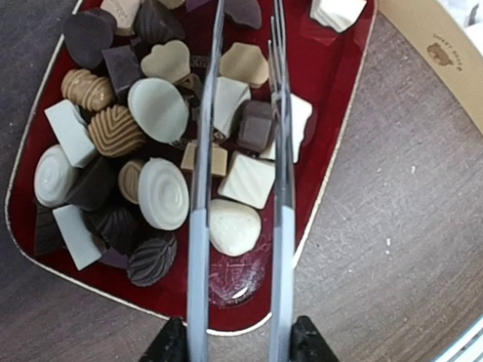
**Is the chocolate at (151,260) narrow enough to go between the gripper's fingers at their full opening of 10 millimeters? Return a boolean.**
false

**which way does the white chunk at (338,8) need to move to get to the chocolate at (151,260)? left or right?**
left

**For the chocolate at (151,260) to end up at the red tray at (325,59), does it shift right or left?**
right

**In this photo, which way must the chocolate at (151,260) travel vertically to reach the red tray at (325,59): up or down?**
up

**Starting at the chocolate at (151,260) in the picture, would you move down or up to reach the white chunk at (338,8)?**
up

